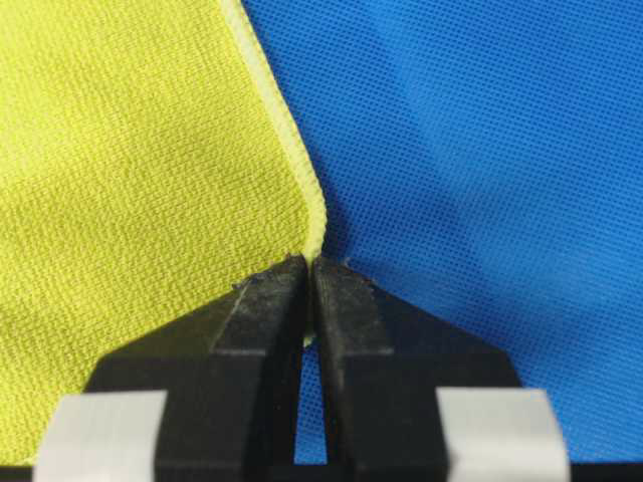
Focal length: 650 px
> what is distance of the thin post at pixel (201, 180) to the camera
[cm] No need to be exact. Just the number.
No thin post visible.
> Work out how far the towel at pixel (131, 171) is from the camera's viewpoint. [cm] No need to be exact. Just the number.
16
